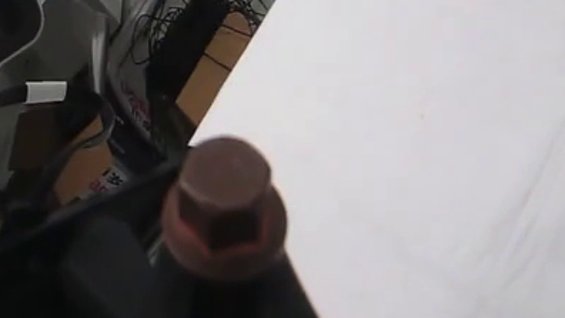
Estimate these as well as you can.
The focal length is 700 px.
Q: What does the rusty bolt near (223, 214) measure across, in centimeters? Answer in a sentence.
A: The real-world width of the rusty bolt near (223, 214) is close to 1.6 cm.
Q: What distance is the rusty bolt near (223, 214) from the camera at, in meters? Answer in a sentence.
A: From the viewpoint of this photo, the rusty bolt near (223, 214) is 0.085 m away.
